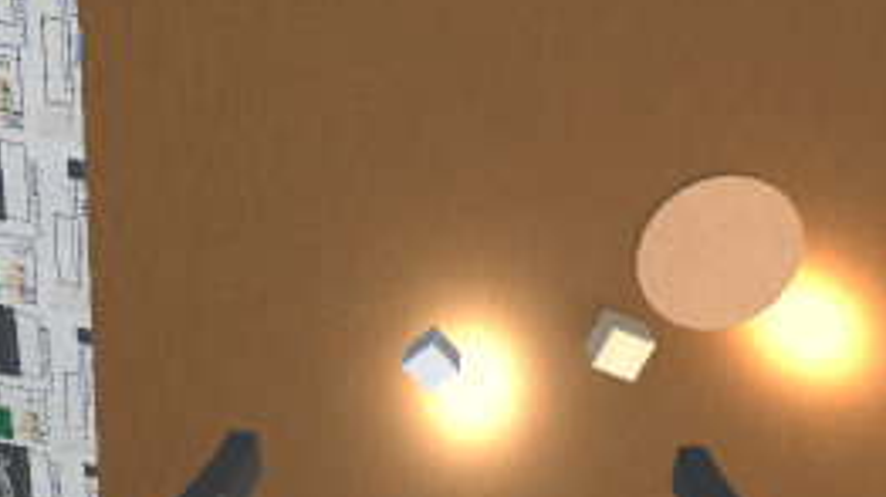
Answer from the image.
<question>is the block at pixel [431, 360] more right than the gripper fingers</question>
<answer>no</answer>
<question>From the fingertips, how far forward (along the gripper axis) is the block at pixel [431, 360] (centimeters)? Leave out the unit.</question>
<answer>25.2</answer>
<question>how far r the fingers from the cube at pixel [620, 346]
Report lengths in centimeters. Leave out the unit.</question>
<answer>28.3</answer>
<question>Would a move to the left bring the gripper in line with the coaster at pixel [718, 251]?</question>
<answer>no</answer>
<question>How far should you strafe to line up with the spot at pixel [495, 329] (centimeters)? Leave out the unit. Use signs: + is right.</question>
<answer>1.6</answer>
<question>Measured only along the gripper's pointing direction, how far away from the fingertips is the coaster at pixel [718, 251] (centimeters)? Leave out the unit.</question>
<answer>27.4</answer>
